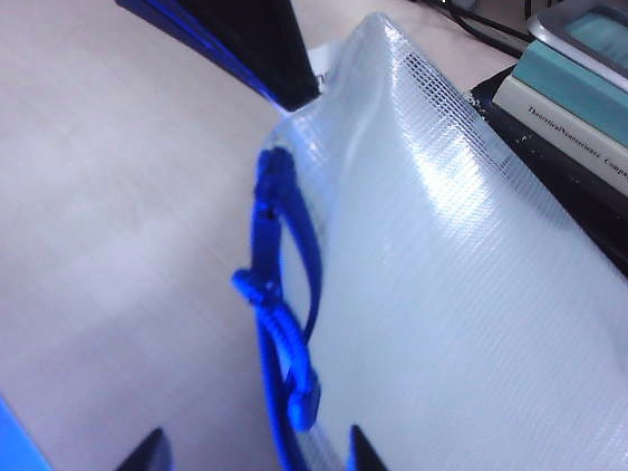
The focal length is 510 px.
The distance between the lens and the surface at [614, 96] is 337 mm.
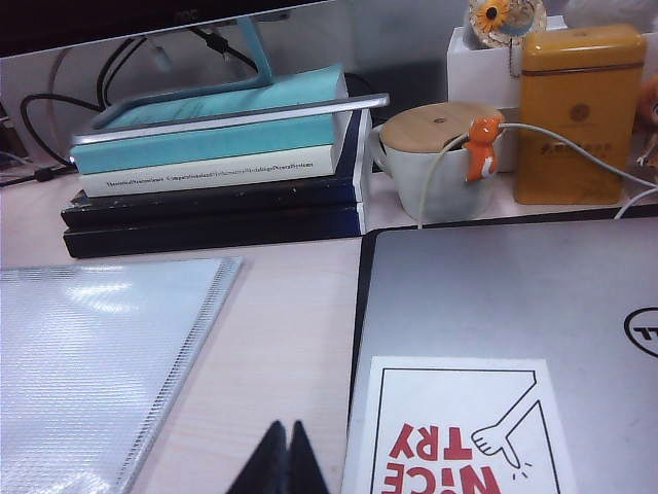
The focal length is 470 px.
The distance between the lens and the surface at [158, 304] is 378 mm.
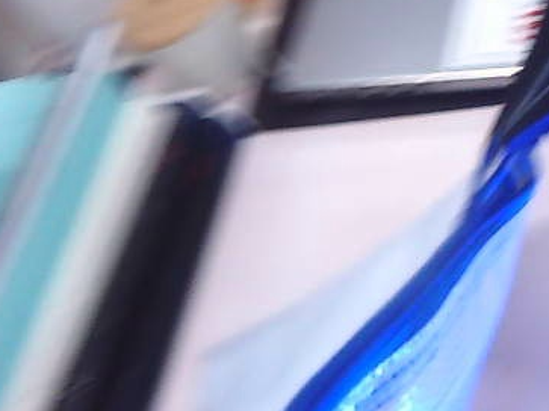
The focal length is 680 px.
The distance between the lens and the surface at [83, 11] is 608 mm.
